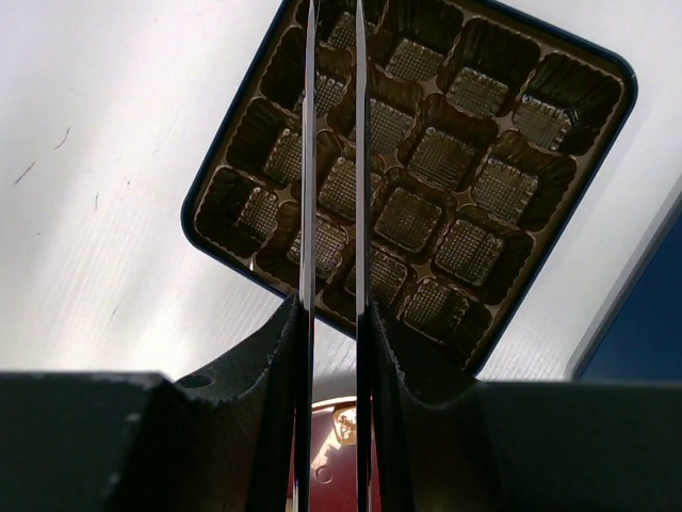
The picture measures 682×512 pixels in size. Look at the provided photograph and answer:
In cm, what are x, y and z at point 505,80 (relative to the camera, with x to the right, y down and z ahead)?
(9.7, -10.4, 24.6)

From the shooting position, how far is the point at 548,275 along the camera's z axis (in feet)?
0.84

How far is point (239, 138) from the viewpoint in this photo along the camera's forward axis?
237 mm

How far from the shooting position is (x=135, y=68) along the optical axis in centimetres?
29.7

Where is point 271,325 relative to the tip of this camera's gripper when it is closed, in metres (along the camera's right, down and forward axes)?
(-0.016, 0.001, -0.037)

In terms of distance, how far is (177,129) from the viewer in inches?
11.53

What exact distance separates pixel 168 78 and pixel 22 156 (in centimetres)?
13.1

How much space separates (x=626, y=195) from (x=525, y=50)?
10.8 centimetres

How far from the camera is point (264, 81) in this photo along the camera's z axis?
23.1 centimetres

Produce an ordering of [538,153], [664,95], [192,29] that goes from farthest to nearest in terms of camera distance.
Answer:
[192,29] > [664,95] > [538,153]

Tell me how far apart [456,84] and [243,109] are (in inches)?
5.08

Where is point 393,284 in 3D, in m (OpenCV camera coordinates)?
(0.032, 0.018, 0.265)

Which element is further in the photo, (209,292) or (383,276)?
(209,292)

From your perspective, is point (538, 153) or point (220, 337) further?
point (220, 337)

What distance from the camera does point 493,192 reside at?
0.26 m

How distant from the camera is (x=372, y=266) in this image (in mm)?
267

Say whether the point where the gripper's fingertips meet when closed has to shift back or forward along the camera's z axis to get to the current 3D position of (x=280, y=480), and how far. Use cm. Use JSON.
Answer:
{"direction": "back", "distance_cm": 6.0}

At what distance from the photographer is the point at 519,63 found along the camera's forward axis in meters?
0.23

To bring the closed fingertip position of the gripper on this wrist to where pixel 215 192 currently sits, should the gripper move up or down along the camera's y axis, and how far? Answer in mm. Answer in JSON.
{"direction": "up", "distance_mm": 55}

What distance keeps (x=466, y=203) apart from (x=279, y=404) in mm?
160

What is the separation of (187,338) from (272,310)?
0.07 m

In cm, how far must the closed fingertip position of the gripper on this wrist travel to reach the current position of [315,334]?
13.5

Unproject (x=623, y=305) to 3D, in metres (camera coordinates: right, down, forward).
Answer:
(0.168, 0.030, 0.246)

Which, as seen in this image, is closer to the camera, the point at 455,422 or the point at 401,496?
the point at 455,422

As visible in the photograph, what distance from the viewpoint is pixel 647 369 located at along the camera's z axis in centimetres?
24.6

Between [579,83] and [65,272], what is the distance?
359mm

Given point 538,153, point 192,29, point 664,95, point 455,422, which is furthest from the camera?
point 192,29
